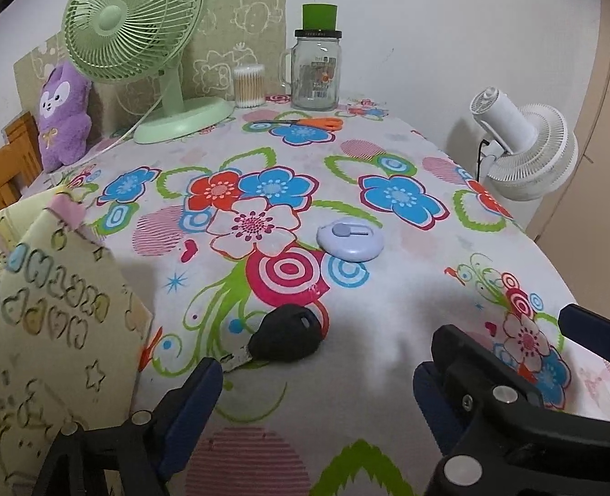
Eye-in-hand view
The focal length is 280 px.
- depth at point (x=163, y=418): 6.5 centimetres.
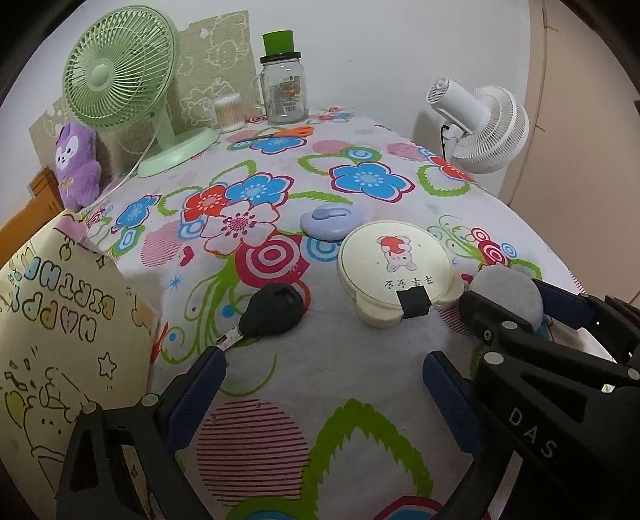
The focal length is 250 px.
- depth at point (x=321, y=487): 8.1 centimetres.
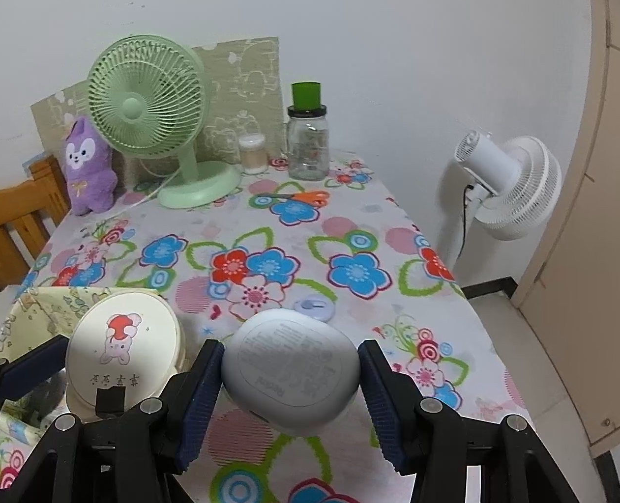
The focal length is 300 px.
- depth at point (x=266, y=201): 52.9 centimetres.
